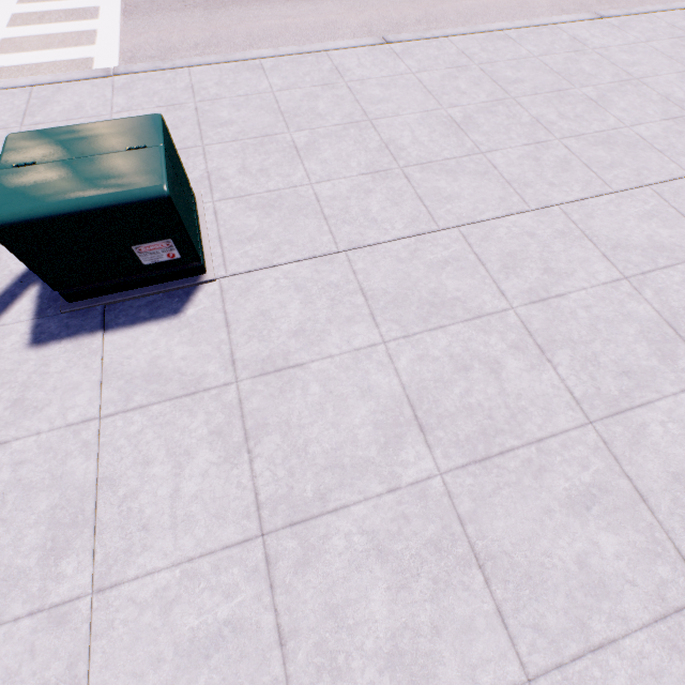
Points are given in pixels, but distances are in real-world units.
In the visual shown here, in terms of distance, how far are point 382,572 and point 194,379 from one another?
216cm

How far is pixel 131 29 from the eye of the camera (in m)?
7.47

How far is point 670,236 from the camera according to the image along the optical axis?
4.09 meters

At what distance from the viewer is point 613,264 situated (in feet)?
12.6

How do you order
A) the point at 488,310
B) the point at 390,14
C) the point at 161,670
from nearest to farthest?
the point at 161,670 → the point at 488,310 → the point at 390,14

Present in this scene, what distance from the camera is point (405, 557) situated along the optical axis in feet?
7.91

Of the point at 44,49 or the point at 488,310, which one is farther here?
the point at 44,49

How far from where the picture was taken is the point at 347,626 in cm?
222

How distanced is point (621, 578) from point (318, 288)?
3.34 meters

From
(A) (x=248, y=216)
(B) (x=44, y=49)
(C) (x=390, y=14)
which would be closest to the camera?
(A) (x=248, y=216)

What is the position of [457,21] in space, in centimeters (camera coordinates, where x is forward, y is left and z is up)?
(793, -267, 743)

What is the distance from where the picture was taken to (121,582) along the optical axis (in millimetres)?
2316

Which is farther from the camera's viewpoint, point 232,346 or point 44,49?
point 44,49

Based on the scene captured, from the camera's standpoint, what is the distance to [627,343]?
333cm

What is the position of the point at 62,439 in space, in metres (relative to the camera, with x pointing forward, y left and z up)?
(2.77, 2.27, -0.78)

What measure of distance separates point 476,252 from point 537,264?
0.67 m

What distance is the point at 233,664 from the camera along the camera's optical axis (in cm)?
212

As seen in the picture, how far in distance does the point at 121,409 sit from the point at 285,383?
4.58 ft

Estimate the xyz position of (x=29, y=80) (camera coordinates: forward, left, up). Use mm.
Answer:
(5676, 5188, 4337)

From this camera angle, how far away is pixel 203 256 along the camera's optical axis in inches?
146

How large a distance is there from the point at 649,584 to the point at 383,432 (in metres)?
2.05

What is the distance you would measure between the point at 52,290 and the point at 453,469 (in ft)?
13.9

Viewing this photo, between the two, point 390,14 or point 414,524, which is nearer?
point 414,524
